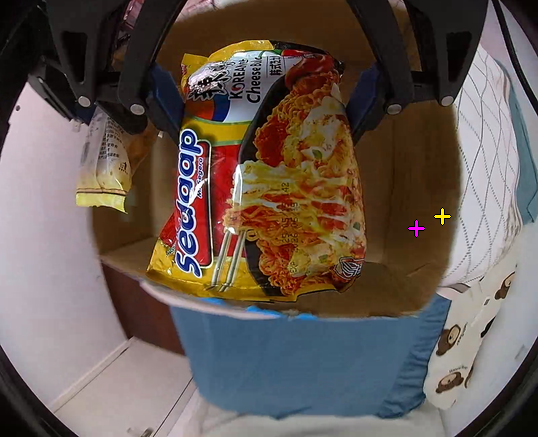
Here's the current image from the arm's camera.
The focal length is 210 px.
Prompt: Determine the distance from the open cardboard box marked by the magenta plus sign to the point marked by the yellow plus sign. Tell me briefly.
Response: Looks like 3.4 centimeters.

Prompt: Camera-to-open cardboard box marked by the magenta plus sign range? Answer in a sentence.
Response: The open cardboard box marked by the magenta plus sign sits about 13.7 centimeters away.

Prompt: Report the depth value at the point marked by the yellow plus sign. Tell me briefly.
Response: It's about 10.5 centimeters away.

